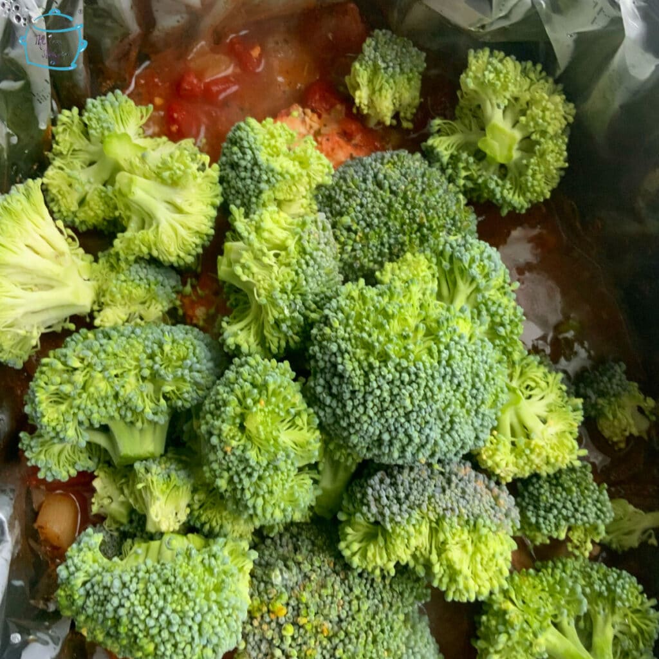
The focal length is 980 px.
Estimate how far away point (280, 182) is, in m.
0.30
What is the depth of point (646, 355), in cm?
32.7
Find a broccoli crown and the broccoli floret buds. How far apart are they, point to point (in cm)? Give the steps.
Broccoli crown: at (403, 369), depth ≈ 26.8 cm
Broccoli floret buds: at (387, 78), depth ≈ 31.7 cm
Offset in the image plane ≈ 9.2 cm
Depth offset = 31.7 − 26.8 = 4.9 cm
Straight-line distance = √(offset in the image plane² + depth offset²) = √(9.2² + 4.9²) = 10.4 cm
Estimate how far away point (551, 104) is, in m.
0.31
